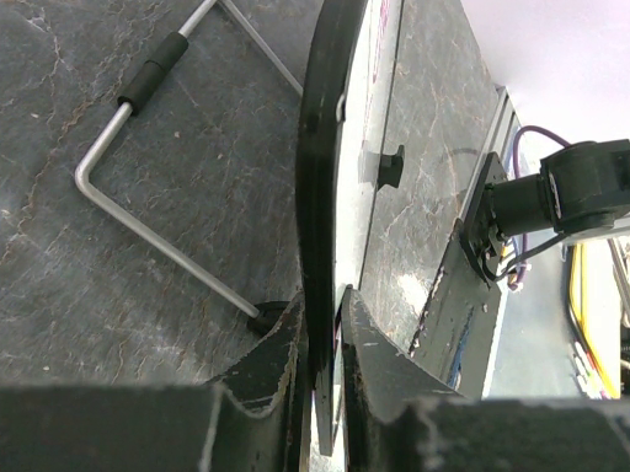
Comparing the spot at (423, 330) and the spot at (281, 285), the more distant object is the spot at (423, 330).
Between the spot at (108, 66) and the spot at (475, 337), the distance is 38 cm.
The distance separating the spot at (281, 285) and the spot at (423, 330) is roughly 17 cm.
Taking depth into account, the spot at (250, 224) and the spot at (279, 208) are 3 cm apart.
Looking through the camera, the spot at (475, 337) is about 46 cm away.
The depth of the spot at (279, 208) is 28 cm.
The camera depth at the spot at (250, 224) is 26 cm.
Looking through the camera, the spot at (108, 66) is about 21 cm away.
